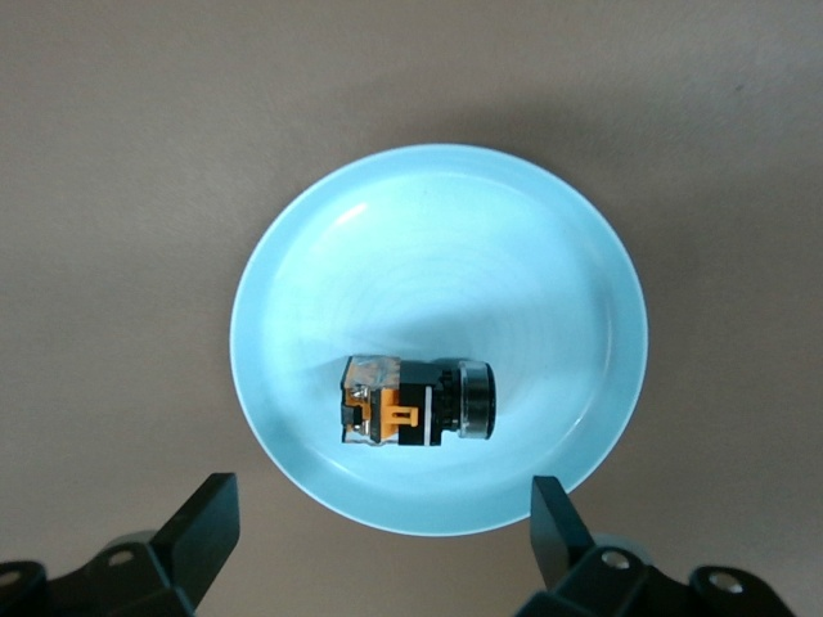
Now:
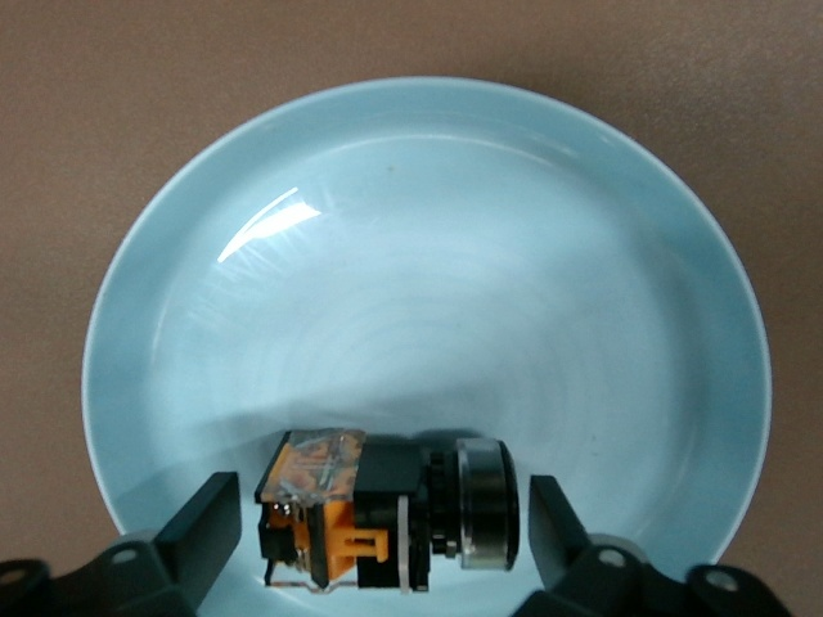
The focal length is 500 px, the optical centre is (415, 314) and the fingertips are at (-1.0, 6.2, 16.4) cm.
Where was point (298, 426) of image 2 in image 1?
[357, 352]
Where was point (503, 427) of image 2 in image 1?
[488, 356]
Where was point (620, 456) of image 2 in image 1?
[562, 379]
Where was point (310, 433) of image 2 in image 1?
[365, 357]
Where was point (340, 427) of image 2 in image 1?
[383, 354]
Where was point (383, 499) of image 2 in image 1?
[417, 388]
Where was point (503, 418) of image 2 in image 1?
[488, 350]
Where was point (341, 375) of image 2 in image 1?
[386, 320]
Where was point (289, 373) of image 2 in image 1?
[353, 317]
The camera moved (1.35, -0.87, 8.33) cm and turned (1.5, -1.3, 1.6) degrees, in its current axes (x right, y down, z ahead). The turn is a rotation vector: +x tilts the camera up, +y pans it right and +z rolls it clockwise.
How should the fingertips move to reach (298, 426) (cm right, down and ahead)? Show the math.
In image 1: (357, 352)
Lens distortion: small
Corrected for the turn = (357, 352) rotated by (-1.5, 1.3, -1.6) degrees = (370, 367)
Shift in x = 370 - 298 = 72 px
Pixels from centre = 370 - 415 = -45 px
Depth = (focal length · move right - pixels from centre · move ahead) / shift = (500 · 1.35 - (-45) · 8.33) / 72 = (675 - (-374.85)) / 72 = 1049.85 / 72 = 14.6 cm
Right of the camera = (x - centre x) · depth / focal length = (298 - 415) · 14.6 / 500 = -3.4 cm
Down from the camera = (y - centre y) · depth / focal length = (426 - 314) · 14.6 / 500 = 3.3 cm
Offset = (right, down, depth) - fingertips = (-3.4, 3.3, 14.6) - (-1.0, 6.2, 16.4) = (-2.4, -2.9, -1.8) cm
Between the fingers? no
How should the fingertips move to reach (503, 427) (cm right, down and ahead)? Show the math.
In image 1: (488, 356)
Lens distortion: small
Corrected for the turn = (488, 356) rotated by (-1.5, 1.3, -1.6) degrees = (501, 367)
Shift in y = 367 - 427 = -60 px
Pixels from centre = 367 - 314 = 53 px
Depth = (focal length · move down - pixels from centre · move ahead) / shift = (500 · (-0.87) - 53 · 8.33) / (-60) = (-435 - 441.49) / (-60) = -876.49 / (-60) = 14.6 cm
Right of the camera = (x - centre x) · depth / focal length = (503 - 415) · 14.6 / 500 = 2.6 cm
Down from the camera = (y - centre y) · depth / focal length = (427 - 314) · 14.6 / 500 = 3.3 cm
Offset = (right, down, depth) - fingertips = (2.6, 3.3, 14.6) - (-1.0, 6.2, 16.4) = (3.6, -2.9, -1.8) cm
Between the fingers? no
